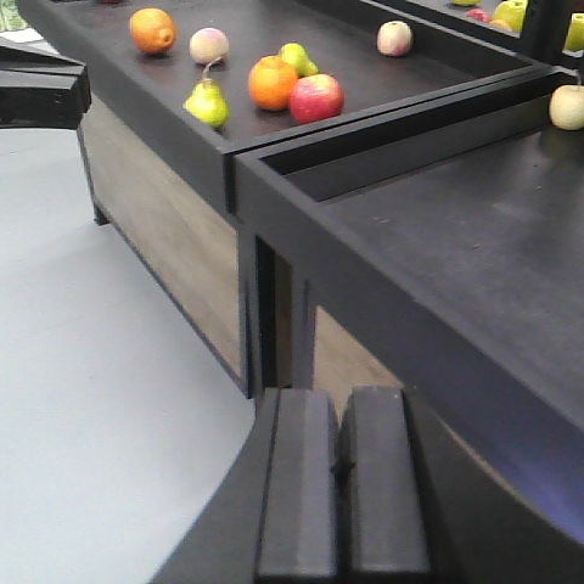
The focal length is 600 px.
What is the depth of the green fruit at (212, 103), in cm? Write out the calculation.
True span ≈ 6.5 cm
Edges: (193, 91), (227, 114)
Span in the image = √((227 - 193)² + (114 - 91)²) = 41 px
Depth = focal length · true span / span in the image = 600 · 6.5 / 41 = 95.1 cm
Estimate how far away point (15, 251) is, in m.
1.851
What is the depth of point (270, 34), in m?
1.488
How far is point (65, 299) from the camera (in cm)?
168.7
